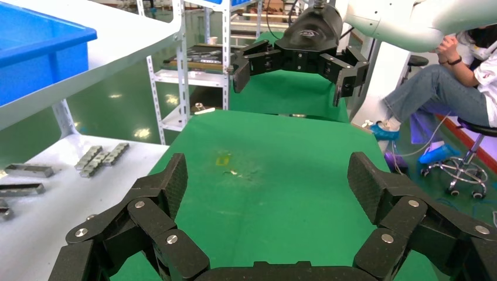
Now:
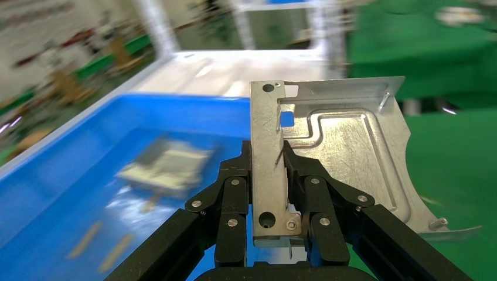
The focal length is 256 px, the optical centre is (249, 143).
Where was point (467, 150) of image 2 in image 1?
[257, 144]
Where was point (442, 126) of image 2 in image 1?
[250, 127]
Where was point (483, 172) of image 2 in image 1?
[259, 160]
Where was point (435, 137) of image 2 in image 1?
[241, 134]
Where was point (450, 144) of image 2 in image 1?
[249, 139]
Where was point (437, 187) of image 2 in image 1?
[224, 167]
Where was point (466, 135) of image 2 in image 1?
[263, 135]
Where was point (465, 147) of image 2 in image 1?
[257, 143]
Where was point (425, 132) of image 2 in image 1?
[237, 129]
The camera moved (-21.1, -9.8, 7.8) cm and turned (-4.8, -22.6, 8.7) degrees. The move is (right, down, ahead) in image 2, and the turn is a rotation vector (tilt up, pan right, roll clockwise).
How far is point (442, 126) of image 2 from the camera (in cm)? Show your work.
Same point in image 1: (250, 127)
Lens distortion: small
Without the rotation = (250, 127) rotated by (4.8, 22.6, -8.7) degrees = (352, 95)
Shift in x = 352 − 442 = -90 px
Pixels from centre = 352 − 249 = 103 px
Depth = (focal length × move right − pixels from centre × move ahead) / shift = (256 × (-21.1) − 103 × 7.8) / (-90) = (-5401.6 − 803.4) / (-90) = -6205 / (-90) = 68.9 cm
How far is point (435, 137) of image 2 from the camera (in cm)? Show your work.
Same point in image 1: (241, 134)
Lens distortion: small
Without the rotation = (241, 134) rotated by (4.8, 22.6, -8.7) degrees = (343, 104)
Shift in x = 343 − 435 = -92 px
Pixels from centre = 343 − 249 = 94 px
Depth = (focal length × move right − pixels from centre × move ahead) / shift = (256 × (-21.1) − 94 × 7.8) / (-92) = (-5401.6 − 733.2) / (-92) = -6134.8 / (-92) = 66.7 cm
